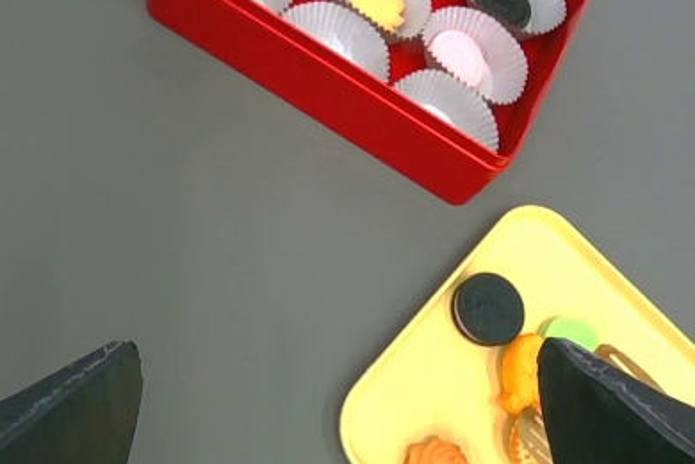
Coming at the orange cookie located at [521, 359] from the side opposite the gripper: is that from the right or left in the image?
Right
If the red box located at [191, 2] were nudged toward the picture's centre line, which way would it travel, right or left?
Right
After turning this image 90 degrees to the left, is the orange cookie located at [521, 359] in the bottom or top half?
Top
